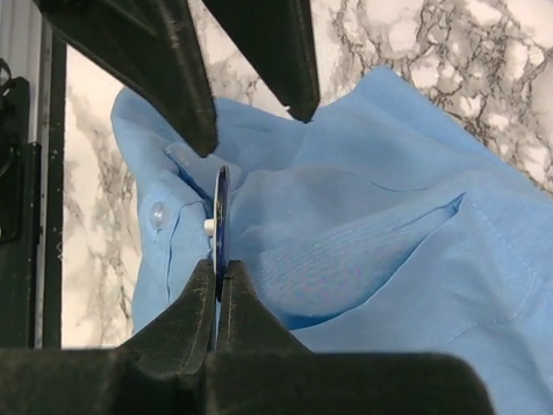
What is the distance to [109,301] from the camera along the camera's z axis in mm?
401

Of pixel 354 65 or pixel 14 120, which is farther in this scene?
pixel 14 120

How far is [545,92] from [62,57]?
0.485 meters

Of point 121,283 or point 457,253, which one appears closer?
point 457,253

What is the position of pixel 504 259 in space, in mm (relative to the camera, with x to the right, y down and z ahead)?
(114, 26, 236)

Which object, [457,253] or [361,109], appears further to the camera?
[361,109]

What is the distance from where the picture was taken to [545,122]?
1.155 ft

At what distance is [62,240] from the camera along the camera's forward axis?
0.437m

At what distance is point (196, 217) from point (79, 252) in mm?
299

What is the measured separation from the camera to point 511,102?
363mm

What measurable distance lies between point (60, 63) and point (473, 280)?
0.486m

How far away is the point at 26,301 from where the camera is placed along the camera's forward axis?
1.388ft

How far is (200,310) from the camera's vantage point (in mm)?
99

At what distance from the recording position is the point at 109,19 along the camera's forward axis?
0.491 feet

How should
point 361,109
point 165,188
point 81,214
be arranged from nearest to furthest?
point 165,188 < point 361,109 < point 81,214

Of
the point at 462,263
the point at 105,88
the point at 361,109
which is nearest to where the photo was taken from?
the point at 462,263

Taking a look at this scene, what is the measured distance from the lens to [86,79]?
490 millimetres

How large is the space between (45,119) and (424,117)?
397 mm

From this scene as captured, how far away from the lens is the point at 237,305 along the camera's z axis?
103 mm

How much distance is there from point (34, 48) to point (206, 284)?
0.536m

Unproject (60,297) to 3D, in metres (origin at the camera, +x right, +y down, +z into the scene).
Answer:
(-0.205, 0.085, 0.418)

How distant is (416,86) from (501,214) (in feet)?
0.591

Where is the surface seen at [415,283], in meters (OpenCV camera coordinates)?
(0.074, 0.040, 0.248)
